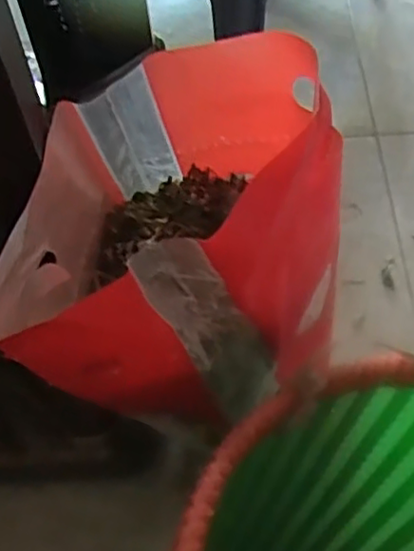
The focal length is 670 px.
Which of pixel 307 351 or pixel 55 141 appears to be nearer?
pixel 55 141

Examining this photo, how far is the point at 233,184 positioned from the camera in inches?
19.29

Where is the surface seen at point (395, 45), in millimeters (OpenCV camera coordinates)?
(305, -373, 1098)

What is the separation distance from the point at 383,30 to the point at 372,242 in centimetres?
45.5

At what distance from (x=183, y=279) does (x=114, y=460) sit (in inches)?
12.06

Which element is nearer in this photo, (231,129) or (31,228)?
(31,228)

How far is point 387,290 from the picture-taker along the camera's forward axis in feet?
2.60

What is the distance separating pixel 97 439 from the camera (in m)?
0.60

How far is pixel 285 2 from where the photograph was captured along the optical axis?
117.5 centimetres

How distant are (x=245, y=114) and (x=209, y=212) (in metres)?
0.07

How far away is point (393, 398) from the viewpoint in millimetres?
425

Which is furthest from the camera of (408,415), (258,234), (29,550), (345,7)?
(345,7)

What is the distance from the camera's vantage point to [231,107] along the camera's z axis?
420 millimetres

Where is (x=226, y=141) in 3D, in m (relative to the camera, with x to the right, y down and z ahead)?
(0.013, -0.090, 0.454)

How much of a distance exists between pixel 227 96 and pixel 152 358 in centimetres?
16.5

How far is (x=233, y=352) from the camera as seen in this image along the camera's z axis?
0.41m

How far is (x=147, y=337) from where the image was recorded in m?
0.36

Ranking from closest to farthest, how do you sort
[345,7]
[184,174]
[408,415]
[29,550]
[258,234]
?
[258,234] < [408,415] < [184,174] < [29,550] < [345,7]

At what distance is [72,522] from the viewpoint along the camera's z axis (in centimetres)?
65.4

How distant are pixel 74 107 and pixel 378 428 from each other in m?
0.28

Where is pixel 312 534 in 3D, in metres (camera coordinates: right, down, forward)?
(0.083, 0.202, 0.511)

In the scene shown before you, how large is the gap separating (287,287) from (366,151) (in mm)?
610

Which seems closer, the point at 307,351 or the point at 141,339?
the point at 141,339
